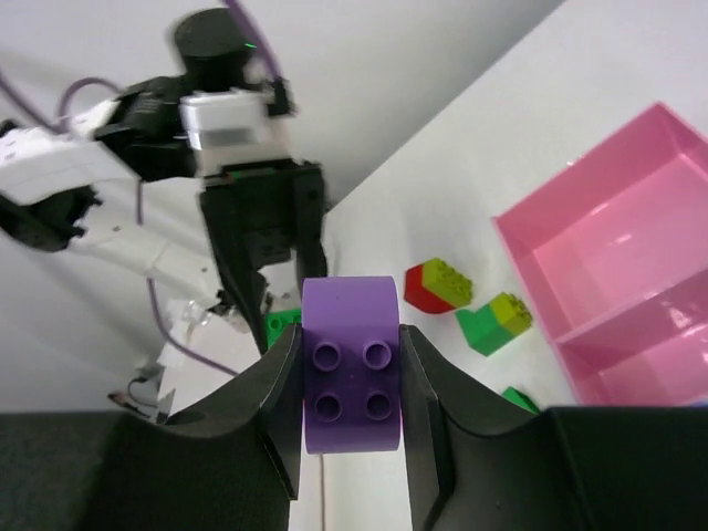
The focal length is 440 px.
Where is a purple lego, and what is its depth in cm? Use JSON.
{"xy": [350, 312], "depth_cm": 13.9}
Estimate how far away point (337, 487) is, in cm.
51.4
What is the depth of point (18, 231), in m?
0.48
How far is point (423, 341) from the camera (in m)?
0.12
